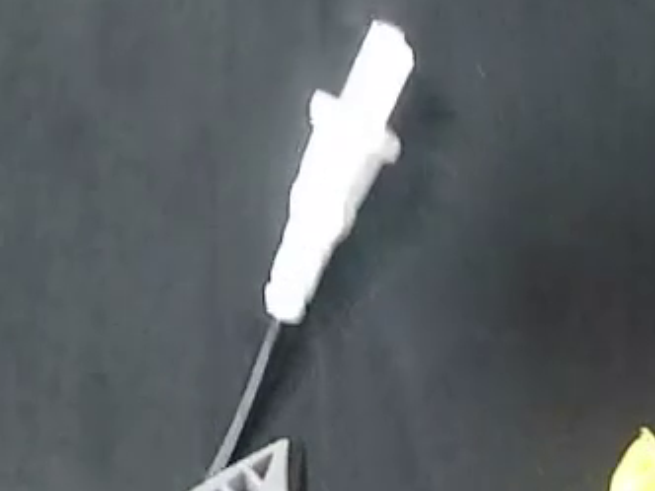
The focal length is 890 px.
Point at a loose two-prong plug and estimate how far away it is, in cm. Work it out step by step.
Location: (334, 174)
Opposite edges: (314, 293), (380, 21)
Span in pixels = √((380 − 314)² + (293 − 21)²) = 280 px
Real span ≈ 5.2 cm
Depth = focal length × real span ÷ span in pixels = 890 × 5.2 ÷ 280 = 16.5 cm
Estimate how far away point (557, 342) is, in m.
0.168
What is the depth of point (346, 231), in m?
0.166
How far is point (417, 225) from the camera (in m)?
0.169
